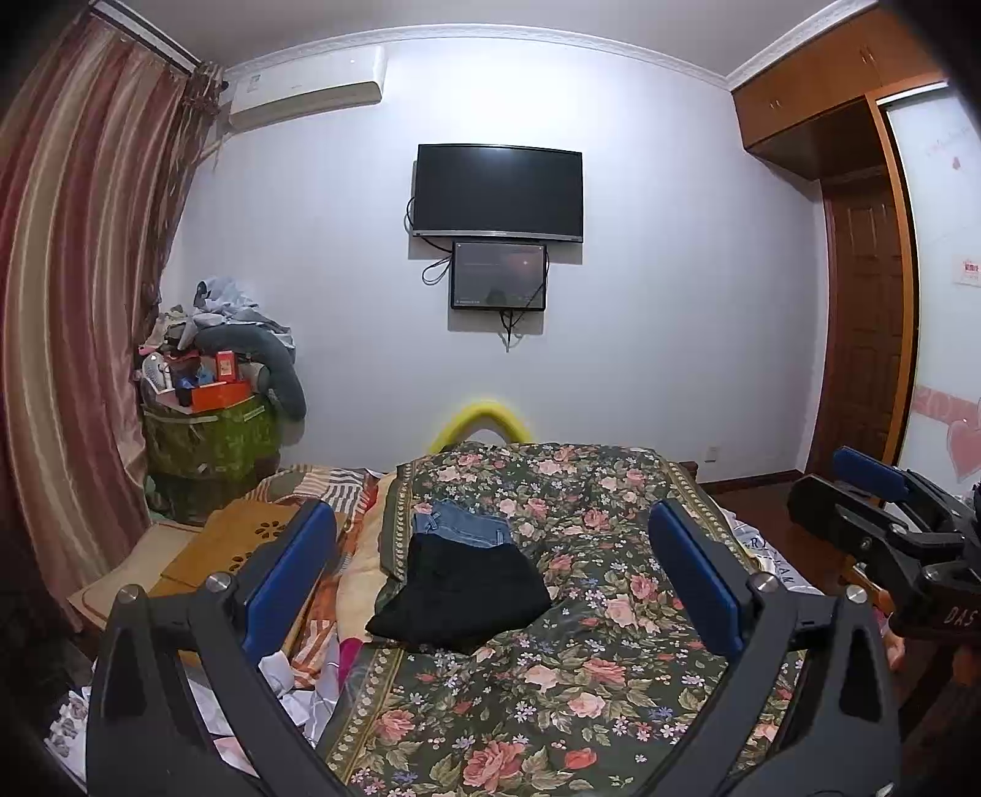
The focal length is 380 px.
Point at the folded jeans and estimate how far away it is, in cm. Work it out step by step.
Position in the image: (460, 523)
Edges: (417, 512), (512, 537)
Size in pixels = √((512 - 417)² + (537 - 512)²) = 98 px
Actual size ≈ 19.8 cm
Distance from the camera = focal length · actual size / size in pixels = 380 · 19.8 / 98 = 76.8 cm
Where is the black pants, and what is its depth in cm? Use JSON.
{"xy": [465, 591], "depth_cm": 50.7}
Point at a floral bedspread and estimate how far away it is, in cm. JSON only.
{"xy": [601, 668], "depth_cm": 31.9}
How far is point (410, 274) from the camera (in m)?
1.527
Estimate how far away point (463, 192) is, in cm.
138.9
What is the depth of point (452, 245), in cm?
149.4
